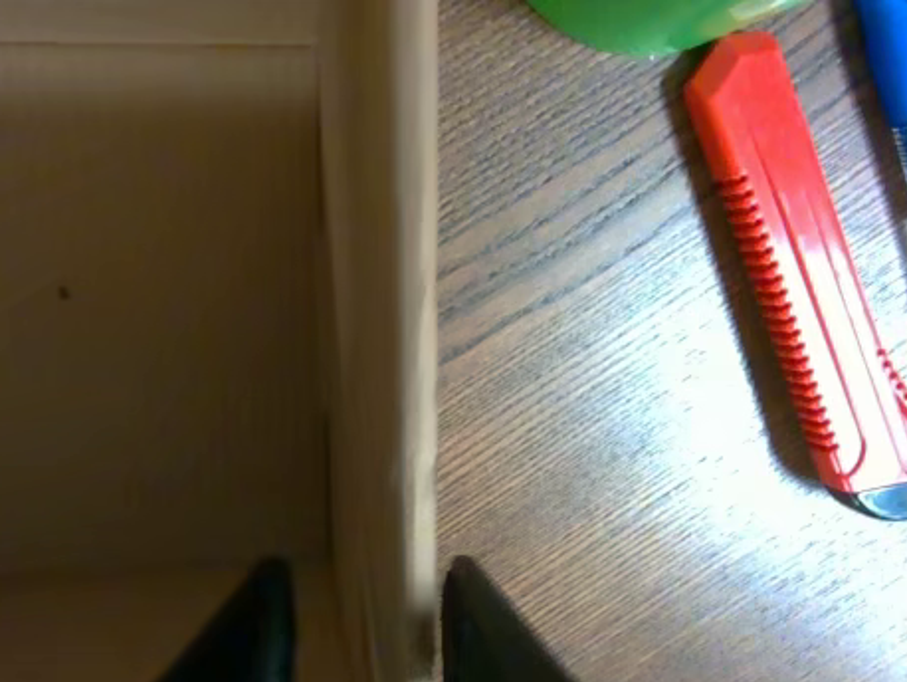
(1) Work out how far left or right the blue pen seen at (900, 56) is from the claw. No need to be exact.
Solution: Probably 13cm right.
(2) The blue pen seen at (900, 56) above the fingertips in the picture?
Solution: Yes.
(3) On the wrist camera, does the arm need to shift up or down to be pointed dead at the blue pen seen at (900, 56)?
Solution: Should be up.
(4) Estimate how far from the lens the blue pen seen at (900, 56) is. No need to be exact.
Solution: Maybe 16cm.
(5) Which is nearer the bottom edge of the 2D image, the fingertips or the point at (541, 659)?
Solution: The point at (541, 659) is nearer the bottom of the 2D image than the fingertips.
